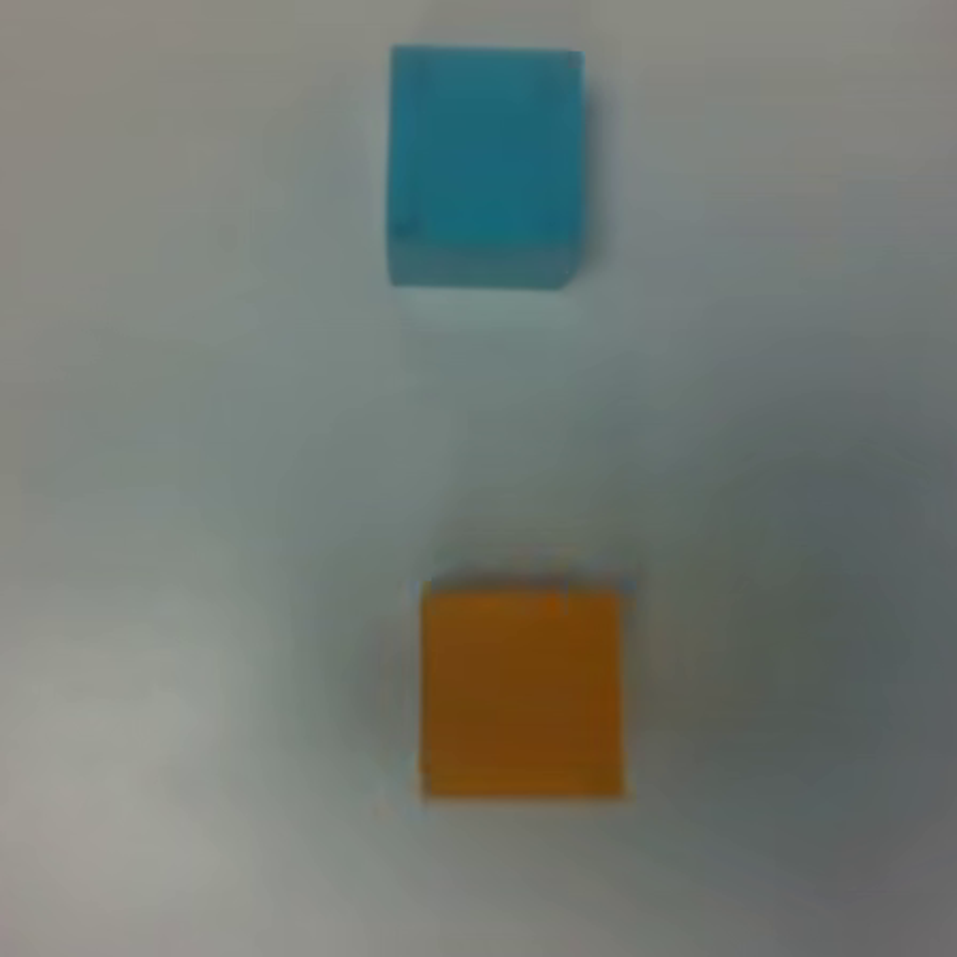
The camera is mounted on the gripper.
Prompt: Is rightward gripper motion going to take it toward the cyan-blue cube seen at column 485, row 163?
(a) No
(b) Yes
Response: (b) Yes

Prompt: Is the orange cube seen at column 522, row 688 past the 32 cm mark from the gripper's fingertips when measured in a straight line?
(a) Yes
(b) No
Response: (b) No

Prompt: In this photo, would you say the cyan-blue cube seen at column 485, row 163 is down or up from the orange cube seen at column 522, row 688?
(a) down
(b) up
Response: (b) up

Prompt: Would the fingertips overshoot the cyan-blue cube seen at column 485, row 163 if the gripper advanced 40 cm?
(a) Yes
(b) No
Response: (a) Yes

